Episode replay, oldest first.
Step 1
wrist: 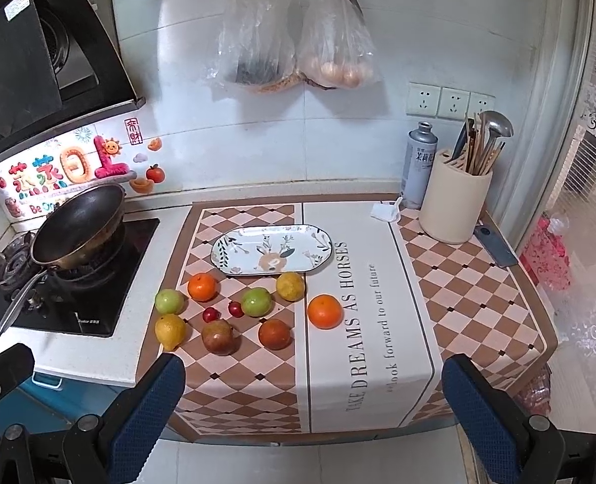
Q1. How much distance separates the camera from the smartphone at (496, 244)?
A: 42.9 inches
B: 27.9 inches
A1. B

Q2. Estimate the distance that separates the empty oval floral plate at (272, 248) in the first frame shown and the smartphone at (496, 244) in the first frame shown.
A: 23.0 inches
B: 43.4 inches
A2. A

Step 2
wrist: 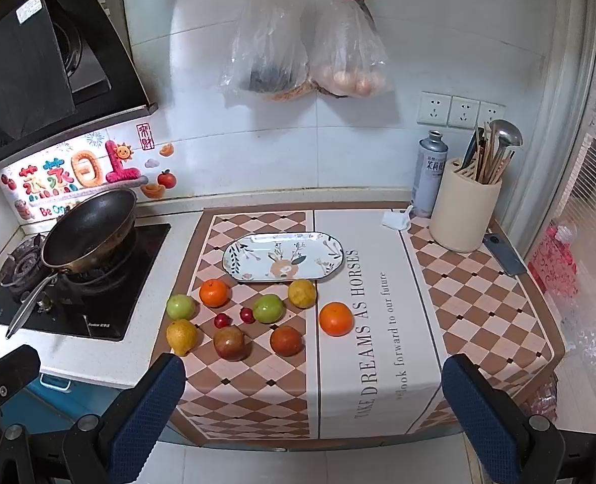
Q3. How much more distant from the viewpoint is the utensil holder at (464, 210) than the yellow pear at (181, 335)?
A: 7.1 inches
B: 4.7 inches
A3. B

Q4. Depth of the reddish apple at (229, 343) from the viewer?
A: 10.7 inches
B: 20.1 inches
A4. B

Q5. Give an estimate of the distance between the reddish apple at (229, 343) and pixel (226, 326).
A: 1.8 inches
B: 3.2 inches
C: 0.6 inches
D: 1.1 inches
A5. B

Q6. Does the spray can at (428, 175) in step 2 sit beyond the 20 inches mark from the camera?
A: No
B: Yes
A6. B

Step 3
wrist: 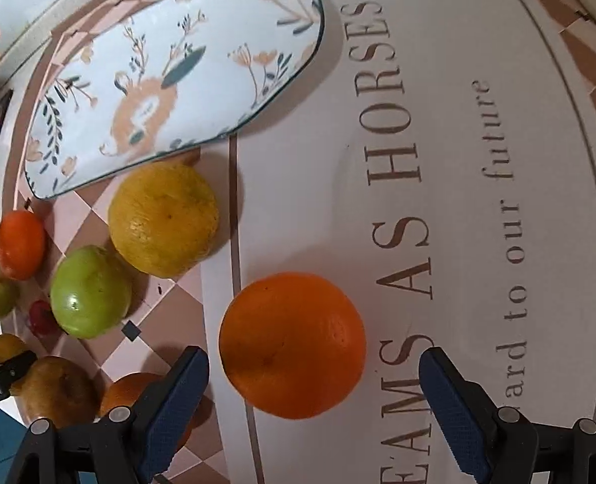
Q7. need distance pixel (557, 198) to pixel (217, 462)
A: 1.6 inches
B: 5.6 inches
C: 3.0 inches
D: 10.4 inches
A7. D

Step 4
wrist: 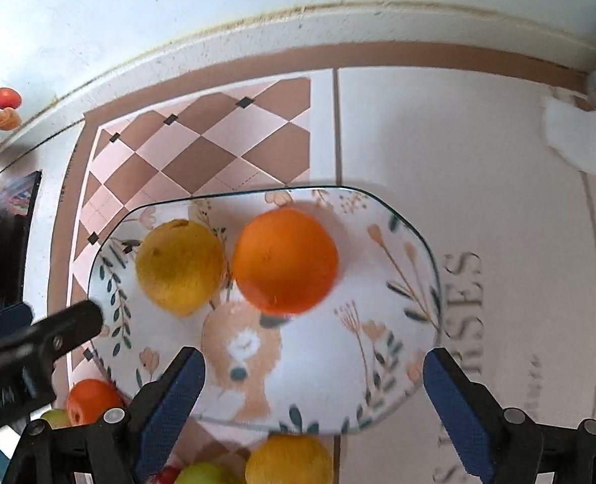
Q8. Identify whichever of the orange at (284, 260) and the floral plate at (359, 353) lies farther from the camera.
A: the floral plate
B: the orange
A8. A

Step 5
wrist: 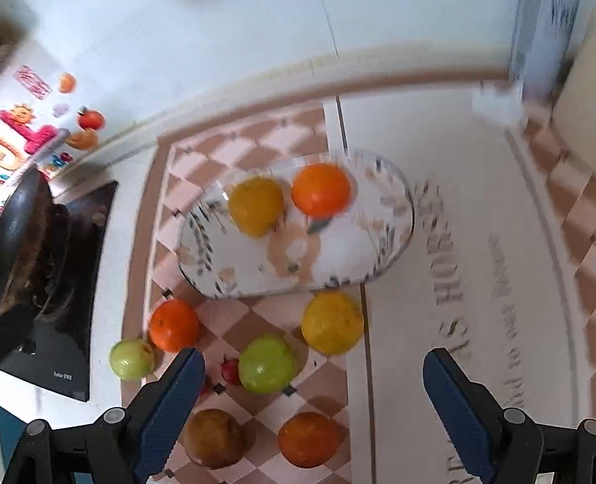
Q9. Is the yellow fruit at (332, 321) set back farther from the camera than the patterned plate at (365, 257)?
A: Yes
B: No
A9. B

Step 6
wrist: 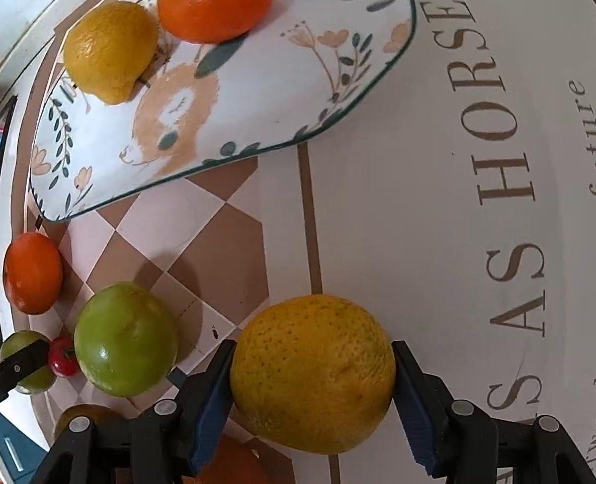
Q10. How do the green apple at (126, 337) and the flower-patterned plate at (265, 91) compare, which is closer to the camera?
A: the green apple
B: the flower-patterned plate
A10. A

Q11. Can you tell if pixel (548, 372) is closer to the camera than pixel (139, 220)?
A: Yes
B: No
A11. A

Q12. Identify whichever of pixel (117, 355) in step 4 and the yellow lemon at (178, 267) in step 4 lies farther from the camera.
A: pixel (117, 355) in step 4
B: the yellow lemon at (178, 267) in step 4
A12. A

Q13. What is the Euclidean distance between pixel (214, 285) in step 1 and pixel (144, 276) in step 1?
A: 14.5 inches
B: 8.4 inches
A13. B

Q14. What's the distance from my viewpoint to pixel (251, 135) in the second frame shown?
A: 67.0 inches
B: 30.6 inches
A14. B

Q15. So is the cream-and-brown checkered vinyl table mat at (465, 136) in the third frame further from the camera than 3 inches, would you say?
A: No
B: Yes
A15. B

